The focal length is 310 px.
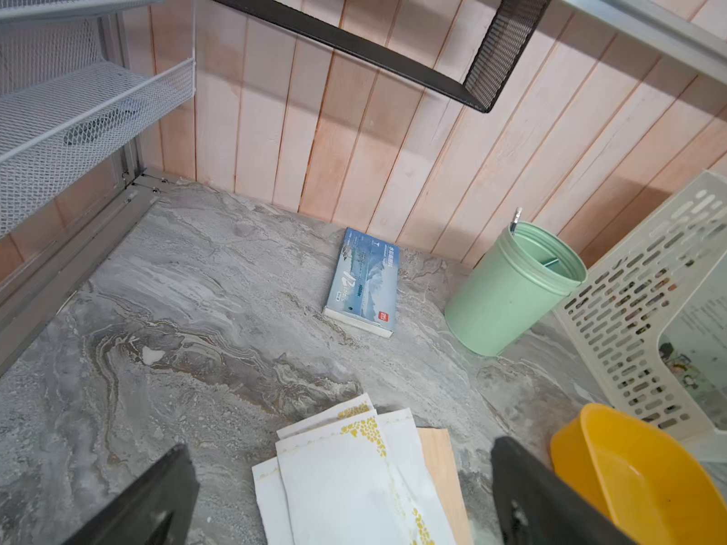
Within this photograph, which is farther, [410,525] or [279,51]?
[279,51]

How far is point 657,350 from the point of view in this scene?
46.7 centimetres

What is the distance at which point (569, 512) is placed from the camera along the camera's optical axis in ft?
0.215

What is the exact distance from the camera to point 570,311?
565 millimetres

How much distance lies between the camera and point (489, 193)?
1.791ft

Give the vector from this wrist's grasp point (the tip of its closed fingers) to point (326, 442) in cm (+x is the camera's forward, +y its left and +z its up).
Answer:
(18.3, 2.8, -9.5)

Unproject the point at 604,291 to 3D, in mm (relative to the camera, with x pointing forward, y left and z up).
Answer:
(521, -387, -29)

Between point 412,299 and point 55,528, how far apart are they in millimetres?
426

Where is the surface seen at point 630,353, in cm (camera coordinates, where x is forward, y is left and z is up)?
(46.8, -38.6, -11.0)

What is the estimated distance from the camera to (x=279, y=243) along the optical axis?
1.521 feet

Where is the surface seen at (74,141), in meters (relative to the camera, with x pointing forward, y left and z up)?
(0.252, 0.253, 0.108)

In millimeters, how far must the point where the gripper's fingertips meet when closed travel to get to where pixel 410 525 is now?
240

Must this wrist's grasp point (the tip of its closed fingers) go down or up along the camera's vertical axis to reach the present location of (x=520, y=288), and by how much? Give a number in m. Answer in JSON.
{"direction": "up", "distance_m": 0.034}

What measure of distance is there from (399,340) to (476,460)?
0.152 meters

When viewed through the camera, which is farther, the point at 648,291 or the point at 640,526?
the point at 648,291

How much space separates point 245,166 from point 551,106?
467mm

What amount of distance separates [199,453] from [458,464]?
0.856 ft

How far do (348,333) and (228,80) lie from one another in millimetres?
364

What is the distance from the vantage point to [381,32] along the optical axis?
0.395 meters

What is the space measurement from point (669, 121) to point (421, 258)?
1.303ft

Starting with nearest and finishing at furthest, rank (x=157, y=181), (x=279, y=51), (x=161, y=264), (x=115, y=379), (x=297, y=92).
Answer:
(x=115, y=379) < (x=161, y=264) < (x=279, y=51) < (x=297, y=92) < (x=157, y=181)

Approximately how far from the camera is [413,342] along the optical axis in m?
0.423

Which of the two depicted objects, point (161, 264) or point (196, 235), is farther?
point (196, 235)

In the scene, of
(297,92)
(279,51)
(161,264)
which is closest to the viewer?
(161,264)

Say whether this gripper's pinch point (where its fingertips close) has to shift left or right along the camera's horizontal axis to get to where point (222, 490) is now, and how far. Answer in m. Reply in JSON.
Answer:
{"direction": "left", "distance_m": 0.111}

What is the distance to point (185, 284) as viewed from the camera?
35.9 centimetres

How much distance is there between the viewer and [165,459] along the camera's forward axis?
3.11 inches
